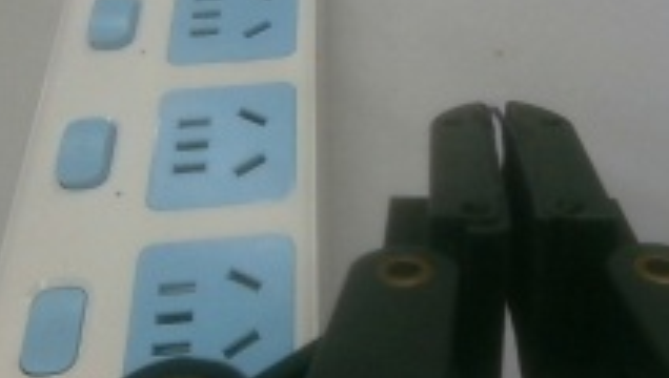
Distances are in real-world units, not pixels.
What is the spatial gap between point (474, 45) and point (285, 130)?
7.6 centimetres

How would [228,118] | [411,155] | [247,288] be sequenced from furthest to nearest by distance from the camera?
[411,155]
[228,118]
[247,288]

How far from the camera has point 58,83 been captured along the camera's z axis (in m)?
0.18

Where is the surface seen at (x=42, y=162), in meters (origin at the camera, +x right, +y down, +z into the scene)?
(-0.068, -0.007, 0.174)

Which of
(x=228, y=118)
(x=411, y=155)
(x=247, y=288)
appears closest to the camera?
(x=247, y=288)

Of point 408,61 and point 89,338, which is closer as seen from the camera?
point 89,338

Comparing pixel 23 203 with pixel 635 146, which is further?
pixel 635 146

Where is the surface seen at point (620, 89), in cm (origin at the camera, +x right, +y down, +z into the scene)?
(8.7, -3.0, 19.9)

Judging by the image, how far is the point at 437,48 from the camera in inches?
8.33

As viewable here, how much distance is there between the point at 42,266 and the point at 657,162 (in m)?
0.16

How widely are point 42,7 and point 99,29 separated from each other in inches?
2.28

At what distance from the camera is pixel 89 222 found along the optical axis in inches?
6.50

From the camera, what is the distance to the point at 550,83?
0.664 ft

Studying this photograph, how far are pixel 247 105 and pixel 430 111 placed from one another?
0.187ft

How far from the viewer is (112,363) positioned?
0.491 ft

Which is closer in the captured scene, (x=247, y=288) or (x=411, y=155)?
(x=247, y=288)

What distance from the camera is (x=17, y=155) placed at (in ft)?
0.69

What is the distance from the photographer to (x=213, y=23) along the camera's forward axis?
7.40 inches

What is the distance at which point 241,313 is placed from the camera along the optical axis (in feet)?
0.49

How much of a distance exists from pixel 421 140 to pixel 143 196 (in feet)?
0.25

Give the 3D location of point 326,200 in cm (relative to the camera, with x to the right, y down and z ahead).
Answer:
(-0.1, 0.3, 19.3)

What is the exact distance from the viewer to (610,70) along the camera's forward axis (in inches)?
7.95

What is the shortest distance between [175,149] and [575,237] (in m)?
0.12
